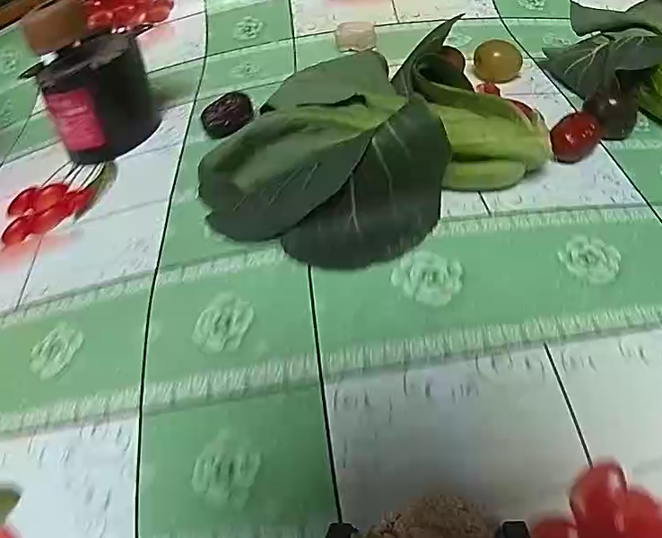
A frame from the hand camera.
Of the fruit-print tablecloth located at (543, 311) and the dark plum located at (612, 109), the one with the larger depth is the dark plum.
In the real scene, the fruit-print tablecloth located at (543, 311) and the dark plum located at (612, 109) are separated by 4.7 inches, point to point.
distance from the green grape located at (498, 59) to the dark dried fruit located at (226, 113) is roughly 5.4 inches
In the real scene, the red date located at (576, 136) and the surface at (267, 484) are separated by 7.1 inches, point to point.
The real-world distance between the dark jar located at (99, 91) and the surface at (317, 130) is approximately 4.9 inches.
In terms of distance to the camera, between the dark dried fruit located at (226, 113) and the surface at (137, 28) the larger belongs to the surface at (137, 28).
Of the surface at (521, 422) and the dark jar located at (99, 91), the lower depth value goes to the surface at (521, 422).
